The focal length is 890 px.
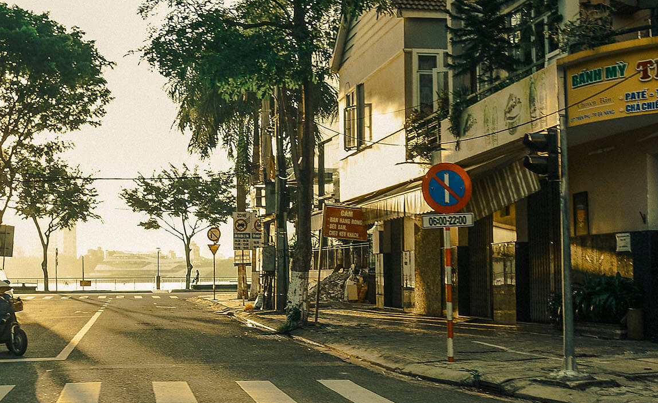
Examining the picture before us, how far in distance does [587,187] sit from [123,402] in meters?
11.1

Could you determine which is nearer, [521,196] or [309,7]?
[521,196]

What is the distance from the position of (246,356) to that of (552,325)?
7.27 meters

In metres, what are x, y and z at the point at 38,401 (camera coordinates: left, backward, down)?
(3.13, -9.58, 2.16)

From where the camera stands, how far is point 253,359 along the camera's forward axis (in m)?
14.2

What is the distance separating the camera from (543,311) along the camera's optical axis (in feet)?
64.8

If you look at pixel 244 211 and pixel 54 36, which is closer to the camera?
pixel 244 211

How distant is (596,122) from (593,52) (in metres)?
1.15

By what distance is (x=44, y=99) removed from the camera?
130ft

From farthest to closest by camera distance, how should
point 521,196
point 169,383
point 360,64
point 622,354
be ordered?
1. point 360,64
2. point 521,196
3. point 622,354
4. point 169,383

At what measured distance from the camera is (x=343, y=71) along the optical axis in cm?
3135

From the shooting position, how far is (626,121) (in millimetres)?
14391

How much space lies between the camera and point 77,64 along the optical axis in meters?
40.5

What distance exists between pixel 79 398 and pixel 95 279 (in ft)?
192

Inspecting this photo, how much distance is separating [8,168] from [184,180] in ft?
65.8

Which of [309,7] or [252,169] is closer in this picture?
[309,7]

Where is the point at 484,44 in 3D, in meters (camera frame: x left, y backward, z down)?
(-3.22, -18.40, -3.26)

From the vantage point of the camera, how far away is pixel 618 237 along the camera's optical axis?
16011 millimetres

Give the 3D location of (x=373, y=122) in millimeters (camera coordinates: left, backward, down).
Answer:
(-1383, -27354, -2446)

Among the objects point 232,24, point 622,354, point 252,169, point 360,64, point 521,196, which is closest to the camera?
point 622,354

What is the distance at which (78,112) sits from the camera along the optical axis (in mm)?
40929

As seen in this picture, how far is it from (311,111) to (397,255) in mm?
8331

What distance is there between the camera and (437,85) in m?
23.6
